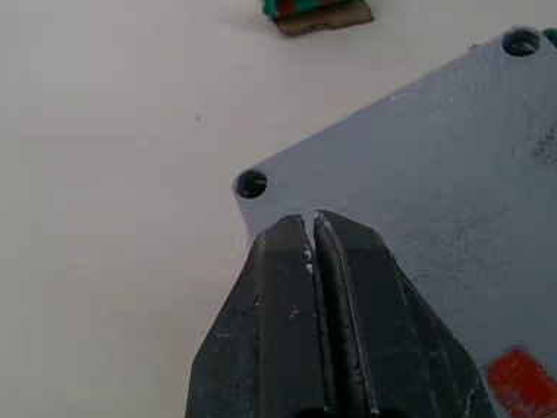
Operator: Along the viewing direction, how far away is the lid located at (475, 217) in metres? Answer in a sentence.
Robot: From where the picture was taken, the lid located at (475, 217) is about 0.114 meters away.
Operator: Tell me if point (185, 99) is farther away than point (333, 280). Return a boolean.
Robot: true
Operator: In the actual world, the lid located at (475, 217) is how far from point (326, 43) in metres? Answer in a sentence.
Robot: Measured point to point, the lid located at (475, 217) and point (326, 43) are 0.140 meters apart.
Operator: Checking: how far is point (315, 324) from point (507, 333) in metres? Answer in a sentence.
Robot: The estimated distance from point (507, 333) to point (315, 324) is 0.053 meters.
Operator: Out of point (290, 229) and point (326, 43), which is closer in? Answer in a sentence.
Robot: Comparing point (290, 229) with point (326, 43), the nearer to the camera is point (290, 229).
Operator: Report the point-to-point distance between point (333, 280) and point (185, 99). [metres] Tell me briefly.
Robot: Straight-line distance, point (333, 280) to point (185, 99): 0.156 meters.
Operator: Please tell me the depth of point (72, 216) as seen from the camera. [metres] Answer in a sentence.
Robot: The distance between the lens and point (72, 216) is 0.189 meters.
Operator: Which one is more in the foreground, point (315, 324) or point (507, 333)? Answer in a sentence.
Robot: In the depth comparison of point (315, 324) and point (507, 333), the closer one is point (315, 324).
